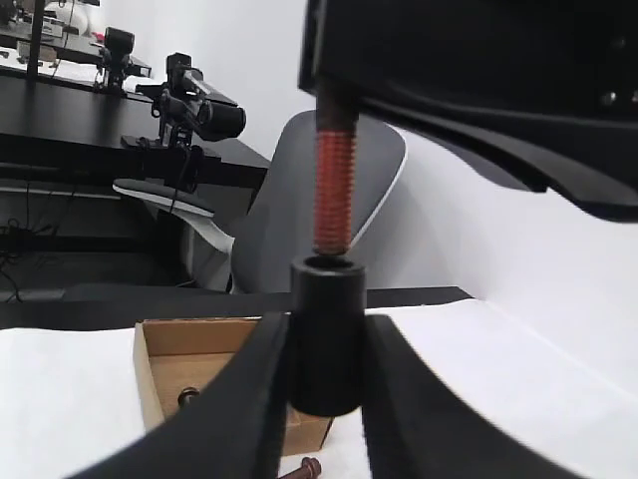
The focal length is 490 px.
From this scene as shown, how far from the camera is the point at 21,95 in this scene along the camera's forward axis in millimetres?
1506

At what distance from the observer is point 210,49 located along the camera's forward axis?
6.301 feet

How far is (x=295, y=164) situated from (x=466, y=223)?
1.383 ft

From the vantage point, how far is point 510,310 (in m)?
0.866

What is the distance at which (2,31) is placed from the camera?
2.365 meters

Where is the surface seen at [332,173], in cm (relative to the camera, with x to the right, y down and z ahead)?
(0.3, -1.0, 10.4)

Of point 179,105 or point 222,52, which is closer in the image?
point 179,105

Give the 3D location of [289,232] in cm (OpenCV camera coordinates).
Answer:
(-6.6, 3.1, 107.6)

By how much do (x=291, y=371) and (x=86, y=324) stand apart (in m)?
0.493

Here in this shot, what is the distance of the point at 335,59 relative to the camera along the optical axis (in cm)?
9.3

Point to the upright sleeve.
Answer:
[326,349]

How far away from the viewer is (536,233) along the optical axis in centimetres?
82.8

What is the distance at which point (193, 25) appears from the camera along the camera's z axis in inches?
80.91

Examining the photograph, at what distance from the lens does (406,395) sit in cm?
8.1

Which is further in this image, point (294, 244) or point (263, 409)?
point (294, 244)

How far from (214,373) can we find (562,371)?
519 millimetres

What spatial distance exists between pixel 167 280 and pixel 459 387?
5.320 ft

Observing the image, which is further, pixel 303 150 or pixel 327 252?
pixel 303 150
